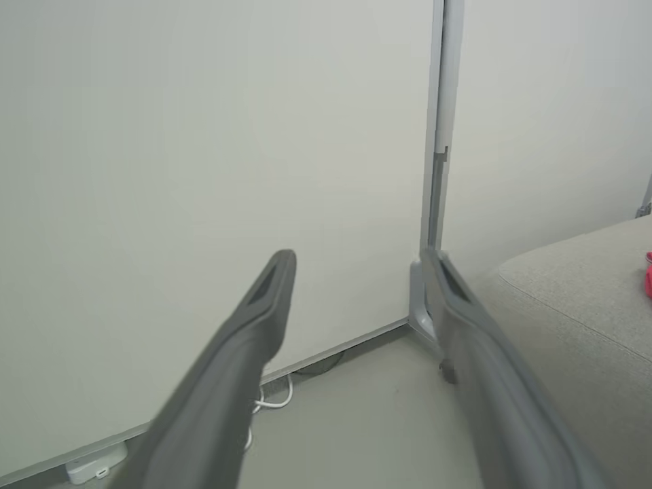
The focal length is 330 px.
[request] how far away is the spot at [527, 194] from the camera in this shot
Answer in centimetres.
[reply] 87.9
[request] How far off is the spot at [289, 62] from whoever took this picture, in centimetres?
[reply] 52.1
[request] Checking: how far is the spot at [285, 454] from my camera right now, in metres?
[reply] 0.636
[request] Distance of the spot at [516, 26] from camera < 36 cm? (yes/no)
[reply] no
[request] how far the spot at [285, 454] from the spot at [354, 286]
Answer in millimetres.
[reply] 344
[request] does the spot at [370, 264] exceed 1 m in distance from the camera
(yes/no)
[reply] no
